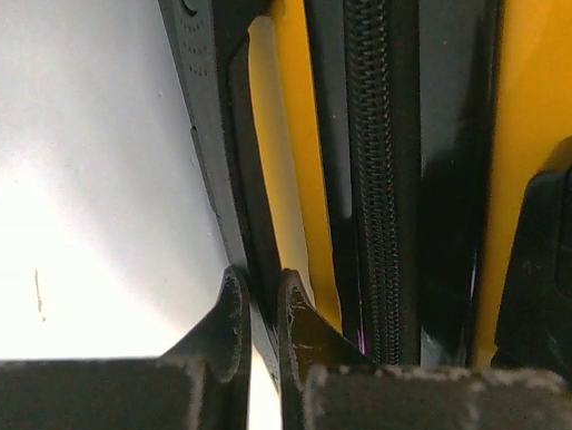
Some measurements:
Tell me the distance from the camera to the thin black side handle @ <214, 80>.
It's roughly 9.2 cm from the lens.
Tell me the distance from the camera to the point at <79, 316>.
It's roughly 18.8 cm from the lens.
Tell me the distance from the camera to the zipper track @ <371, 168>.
It's roughly 9.9 cm from the lens.
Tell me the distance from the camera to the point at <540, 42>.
It's roughly 7.5 cm from the lens.
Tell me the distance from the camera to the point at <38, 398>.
It's roughly 3.2 cm from the lens.
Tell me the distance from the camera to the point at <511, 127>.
It's roughly 8.5 cm from the lens.
